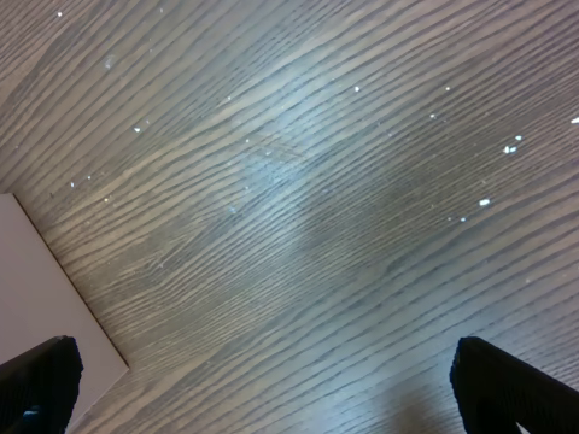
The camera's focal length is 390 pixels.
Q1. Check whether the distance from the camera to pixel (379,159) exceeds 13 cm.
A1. Yes.

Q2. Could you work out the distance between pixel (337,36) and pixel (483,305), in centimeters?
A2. 21.5 cm.

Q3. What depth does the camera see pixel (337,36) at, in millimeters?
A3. 271 mm.

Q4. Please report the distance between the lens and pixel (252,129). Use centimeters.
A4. 28.9 cm.

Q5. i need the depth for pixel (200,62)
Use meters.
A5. 0.285 m.

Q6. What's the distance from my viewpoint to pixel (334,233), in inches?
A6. 11.5 in.

